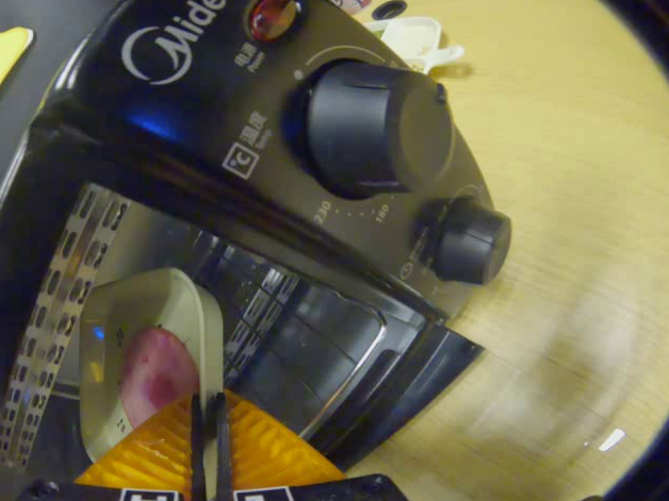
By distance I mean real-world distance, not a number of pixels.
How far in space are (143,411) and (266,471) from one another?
0.343ft

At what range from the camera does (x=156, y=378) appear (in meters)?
0.143

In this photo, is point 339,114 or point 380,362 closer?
point 339,114

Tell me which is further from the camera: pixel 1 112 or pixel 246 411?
pixel 1 112

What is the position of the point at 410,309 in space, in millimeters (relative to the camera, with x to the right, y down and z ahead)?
(32, 26, 136)

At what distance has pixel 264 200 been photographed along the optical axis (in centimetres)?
7.1

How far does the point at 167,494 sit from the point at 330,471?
0.158ft

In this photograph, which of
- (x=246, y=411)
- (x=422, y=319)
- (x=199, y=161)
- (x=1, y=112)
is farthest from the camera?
(x=1, y=112)

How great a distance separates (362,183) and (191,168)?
36mm

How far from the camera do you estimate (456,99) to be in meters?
0.236

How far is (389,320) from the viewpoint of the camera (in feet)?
0.510

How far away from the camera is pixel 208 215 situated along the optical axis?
0.071m

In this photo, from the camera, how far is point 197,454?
0.081m

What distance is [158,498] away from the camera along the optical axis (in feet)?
0.167

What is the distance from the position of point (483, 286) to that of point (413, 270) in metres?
0.085

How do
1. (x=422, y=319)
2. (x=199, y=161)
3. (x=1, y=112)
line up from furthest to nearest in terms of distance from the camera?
(x=1, y=112) → (x=422, y=319) → (x=199, y=161)

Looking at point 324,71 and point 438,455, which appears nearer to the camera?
point 324,71

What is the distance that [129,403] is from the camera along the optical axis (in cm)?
14.7

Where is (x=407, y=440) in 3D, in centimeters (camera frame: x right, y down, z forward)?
(5.2, 11.5, 16.2)

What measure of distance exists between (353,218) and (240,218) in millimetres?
30

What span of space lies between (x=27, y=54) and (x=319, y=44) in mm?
467

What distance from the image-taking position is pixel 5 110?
0.793 ft

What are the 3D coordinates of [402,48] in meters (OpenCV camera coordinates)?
(0.090, -0.217, 0.278)
